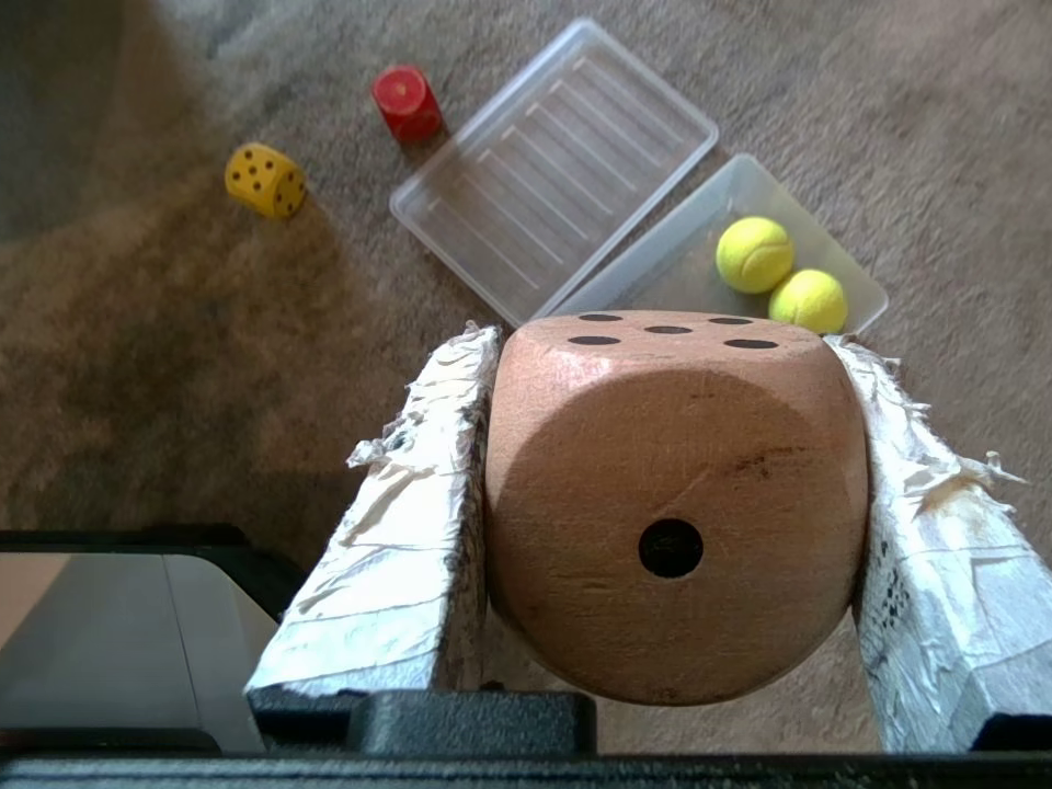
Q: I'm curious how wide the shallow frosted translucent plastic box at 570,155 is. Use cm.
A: around 19.3 cm
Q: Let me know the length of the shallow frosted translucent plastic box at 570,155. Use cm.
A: around 28.2 cm
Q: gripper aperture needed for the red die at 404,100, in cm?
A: around 4.9 cm
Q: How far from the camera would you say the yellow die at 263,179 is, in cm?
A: around 63.9 cm
